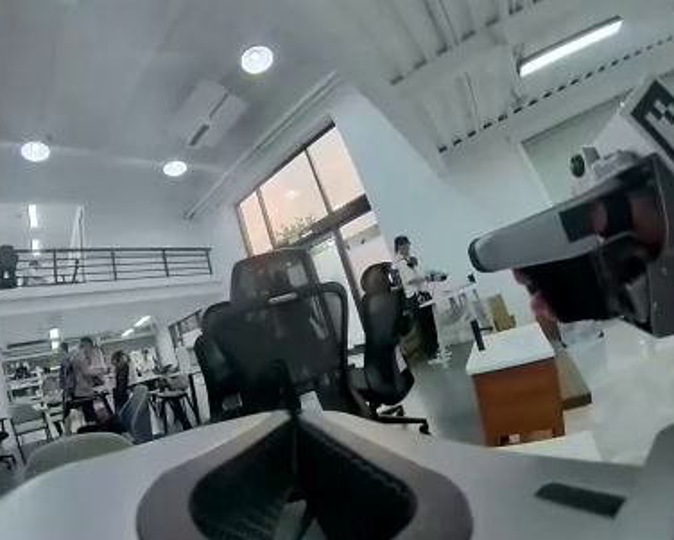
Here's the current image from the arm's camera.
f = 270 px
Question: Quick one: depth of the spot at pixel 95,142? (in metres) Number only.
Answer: 3.667

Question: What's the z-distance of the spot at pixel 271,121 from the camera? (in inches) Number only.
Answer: 186.6

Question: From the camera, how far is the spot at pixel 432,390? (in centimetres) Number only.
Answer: 237.4

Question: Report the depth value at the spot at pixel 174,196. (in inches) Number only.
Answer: 237.7

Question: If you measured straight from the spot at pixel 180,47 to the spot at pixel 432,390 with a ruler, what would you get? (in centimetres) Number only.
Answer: 549.2

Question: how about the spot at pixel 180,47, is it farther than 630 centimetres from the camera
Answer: no

